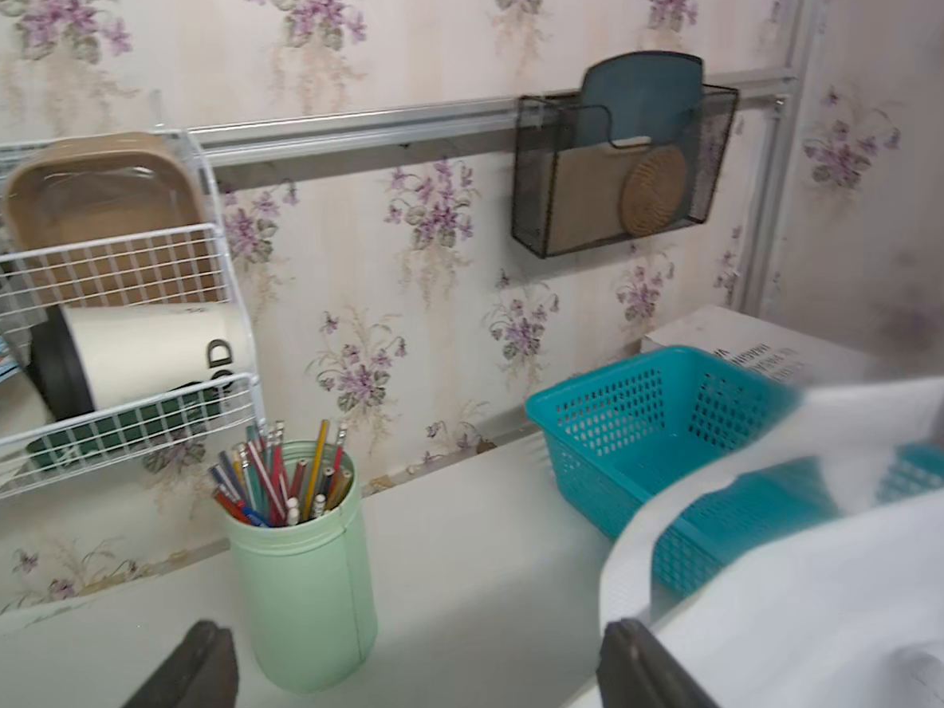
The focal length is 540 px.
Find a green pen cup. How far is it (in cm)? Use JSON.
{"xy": [304, 568], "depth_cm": 38.2}
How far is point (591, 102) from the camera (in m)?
0.55
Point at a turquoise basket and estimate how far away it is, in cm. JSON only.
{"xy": [645, 418], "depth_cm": 67.2}
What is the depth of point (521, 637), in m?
0.46
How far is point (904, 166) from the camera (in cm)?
69.0
